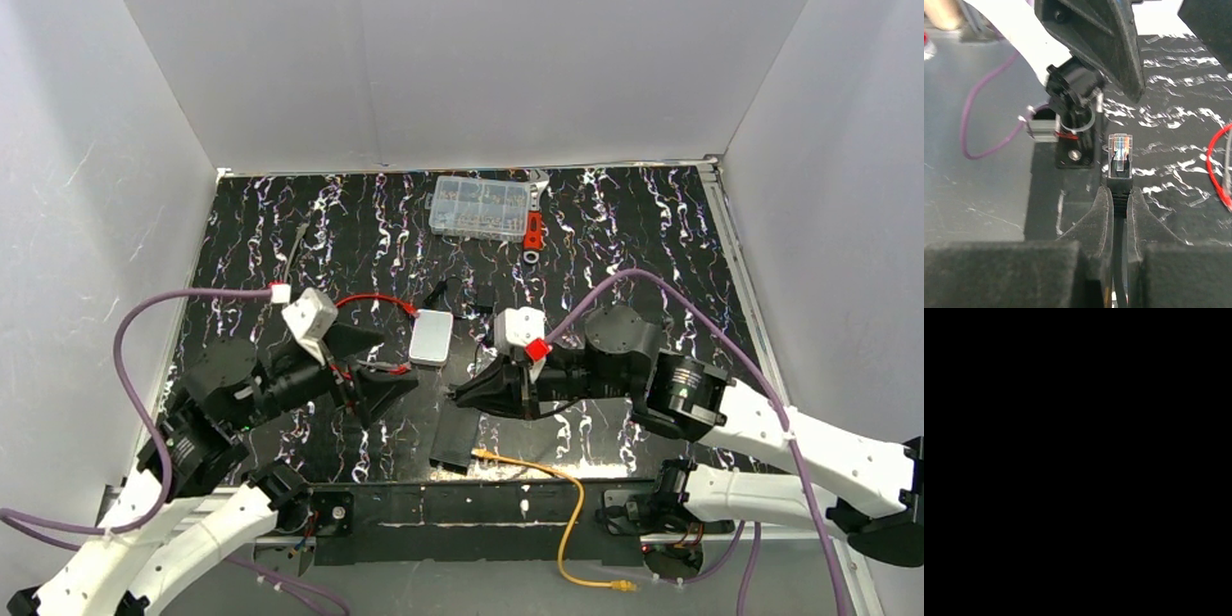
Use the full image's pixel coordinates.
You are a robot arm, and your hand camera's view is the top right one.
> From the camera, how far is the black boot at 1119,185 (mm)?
roughly 137 millimeters
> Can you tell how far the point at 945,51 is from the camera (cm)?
roughly 71.8 centimeters
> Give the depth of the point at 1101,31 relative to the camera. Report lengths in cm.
roughly 15.4 centimeters
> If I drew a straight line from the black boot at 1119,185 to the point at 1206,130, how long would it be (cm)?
roughly 42.9 centimeters
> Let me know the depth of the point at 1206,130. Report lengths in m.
roughly 0.498 meters
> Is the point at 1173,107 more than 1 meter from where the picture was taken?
no
